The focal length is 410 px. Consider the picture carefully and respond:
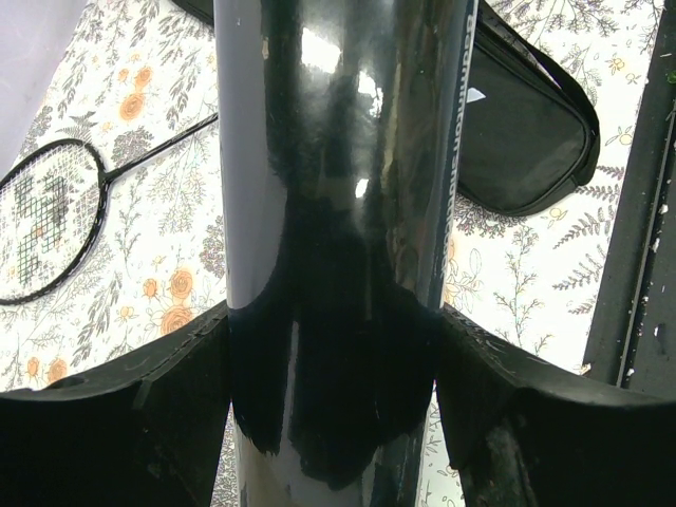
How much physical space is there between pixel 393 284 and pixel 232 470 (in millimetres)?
313

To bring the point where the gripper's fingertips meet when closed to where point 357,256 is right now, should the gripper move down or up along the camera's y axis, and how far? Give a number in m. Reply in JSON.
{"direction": "up", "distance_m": 0.020}

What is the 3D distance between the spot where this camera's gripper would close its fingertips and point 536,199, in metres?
0.21

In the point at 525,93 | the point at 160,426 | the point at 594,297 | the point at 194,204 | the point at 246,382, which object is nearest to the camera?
the point at 160,426

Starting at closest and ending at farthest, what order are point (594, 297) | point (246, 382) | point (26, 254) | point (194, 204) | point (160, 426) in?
point (160, 426) < point (246, 382) < point (594, 297) < point (194, 204) < point (26, 254)

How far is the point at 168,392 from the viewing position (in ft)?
0.29

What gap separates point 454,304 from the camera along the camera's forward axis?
0.31 m

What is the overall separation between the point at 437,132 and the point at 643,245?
0.26 m

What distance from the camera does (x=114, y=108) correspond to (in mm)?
512

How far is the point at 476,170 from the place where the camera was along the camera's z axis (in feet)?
1.02

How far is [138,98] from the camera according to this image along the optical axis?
1.639 feet

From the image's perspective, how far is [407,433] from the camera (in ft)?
0.37

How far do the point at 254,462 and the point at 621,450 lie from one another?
0.09m

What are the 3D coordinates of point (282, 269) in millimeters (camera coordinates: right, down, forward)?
(-14, 3, 98)

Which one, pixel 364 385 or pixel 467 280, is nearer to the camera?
pixel 364 385

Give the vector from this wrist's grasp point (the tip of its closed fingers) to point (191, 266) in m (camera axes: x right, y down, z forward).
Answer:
(-0.145, -0.010, 0.258)

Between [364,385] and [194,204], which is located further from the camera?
[194,204]

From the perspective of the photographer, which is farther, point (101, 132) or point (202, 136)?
point (101, 132)

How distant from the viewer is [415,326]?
0.349 feet

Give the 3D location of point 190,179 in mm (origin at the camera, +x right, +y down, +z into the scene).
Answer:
(-158, -83, 437)

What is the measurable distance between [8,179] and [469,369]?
2.170ft

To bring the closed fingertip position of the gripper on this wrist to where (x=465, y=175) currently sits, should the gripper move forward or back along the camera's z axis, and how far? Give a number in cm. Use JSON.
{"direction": "forward", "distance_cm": 16.4}

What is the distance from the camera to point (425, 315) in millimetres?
109

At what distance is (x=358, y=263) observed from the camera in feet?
0.31

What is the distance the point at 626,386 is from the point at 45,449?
311 mm

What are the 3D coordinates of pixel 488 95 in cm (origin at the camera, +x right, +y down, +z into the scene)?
(11.9, -12.9, 32.6)

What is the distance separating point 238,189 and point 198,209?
344mm
